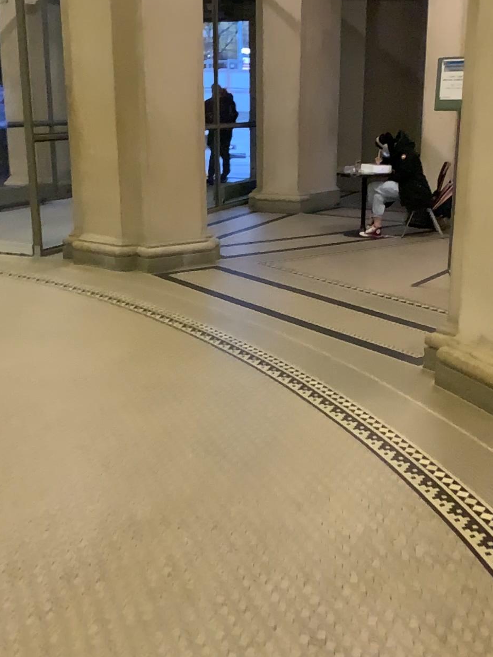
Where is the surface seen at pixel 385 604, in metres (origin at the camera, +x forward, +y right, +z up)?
(2.59, 0.42, -0.85)

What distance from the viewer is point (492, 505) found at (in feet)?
10.5

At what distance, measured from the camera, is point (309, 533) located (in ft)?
9.94

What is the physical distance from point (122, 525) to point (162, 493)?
28cm

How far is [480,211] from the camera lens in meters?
4.29

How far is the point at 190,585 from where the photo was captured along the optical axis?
8.91 ft

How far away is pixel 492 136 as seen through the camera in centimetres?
412

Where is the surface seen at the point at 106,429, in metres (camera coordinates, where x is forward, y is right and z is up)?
(3.95, -0.65, -0.47)

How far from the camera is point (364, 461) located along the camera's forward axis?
3609 millimetres

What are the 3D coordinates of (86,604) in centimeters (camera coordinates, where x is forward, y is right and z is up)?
(261, -49, -85)

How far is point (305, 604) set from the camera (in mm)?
2594

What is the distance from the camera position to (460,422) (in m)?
4.02

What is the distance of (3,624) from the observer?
8.25 ft

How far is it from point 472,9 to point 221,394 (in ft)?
7.76
